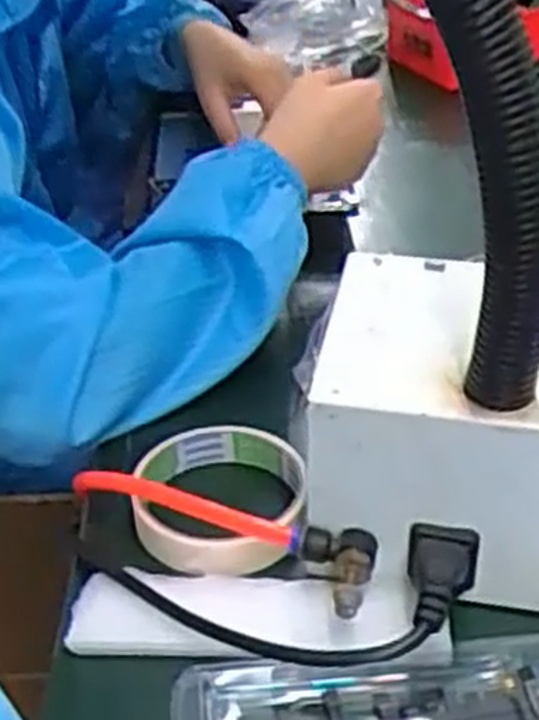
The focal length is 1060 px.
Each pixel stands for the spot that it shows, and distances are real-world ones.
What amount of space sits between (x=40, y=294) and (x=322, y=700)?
25.0cm

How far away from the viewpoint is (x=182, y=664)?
0.455m

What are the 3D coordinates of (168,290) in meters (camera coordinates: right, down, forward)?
(-0.057, -0.039, 0.594)

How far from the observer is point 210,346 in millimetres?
593

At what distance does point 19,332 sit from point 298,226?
0.599 feet

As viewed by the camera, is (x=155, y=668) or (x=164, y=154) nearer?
(x=155, y=668)

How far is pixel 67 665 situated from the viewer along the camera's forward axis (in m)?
0.465

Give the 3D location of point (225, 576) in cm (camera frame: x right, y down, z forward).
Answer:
(-2.0, 9.8, 49.0)

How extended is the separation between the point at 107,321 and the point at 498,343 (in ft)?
0.767

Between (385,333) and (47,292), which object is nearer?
(385,333)

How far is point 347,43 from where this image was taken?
1.139m

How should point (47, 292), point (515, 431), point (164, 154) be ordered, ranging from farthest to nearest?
point (164, 154) > point (47, 292) > point (515, 431)

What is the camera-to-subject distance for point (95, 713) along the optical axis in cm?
45.3

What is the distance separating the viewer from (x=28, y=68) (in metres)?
0.716

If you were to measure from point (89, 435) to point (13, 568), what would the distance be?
0.300 meters

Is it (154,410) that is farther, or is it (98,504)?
(154,410)

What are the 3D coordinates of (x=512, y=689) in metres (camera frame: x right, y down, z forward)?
(0.099, 0.133, 0.441)

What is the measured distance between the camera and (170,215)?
61.5 cm

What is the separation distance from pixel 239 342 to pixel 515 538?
0.673 feet

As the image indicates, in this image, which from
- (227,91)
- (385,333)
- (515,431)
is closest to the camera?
(515,431)

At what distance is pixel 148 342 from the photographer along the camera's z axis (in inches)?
22.94

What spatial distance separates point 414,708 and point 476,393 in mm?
132

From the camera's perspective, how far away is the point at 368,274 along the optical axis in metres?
0.528
